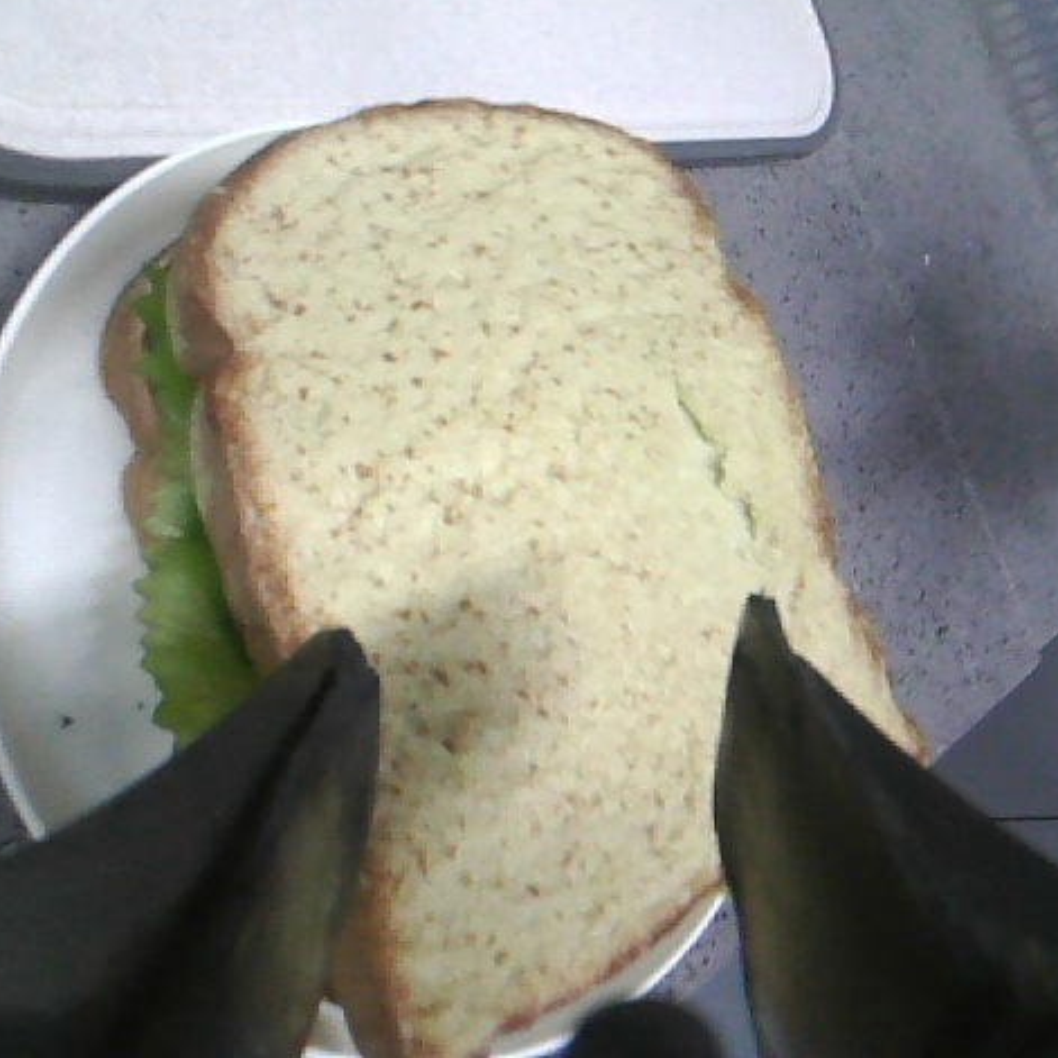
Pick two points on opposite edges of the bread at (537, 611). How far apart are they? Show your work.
Actual size ≈ 14.0 cm
Edge pixels: (366, 111), (651, 942)
Size in the image = √((651 - 366)² + (942 - 111)²) = 879 px
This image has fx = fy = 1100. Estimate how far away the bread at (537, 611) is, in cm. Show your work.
Depth = focal length × actual size / size in the image = 1100 × 14.0 / 879 = 17.5 cm
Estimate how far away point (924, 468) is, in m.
0.373
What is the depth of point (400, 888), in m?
0.158
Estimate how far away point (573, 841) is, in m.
0.173
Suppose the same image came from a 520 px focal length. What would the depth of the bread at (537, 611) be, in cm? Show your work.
Depth = focal length × actual size / size in the image = 520 × 14.0 / 879 = 8.3 cm
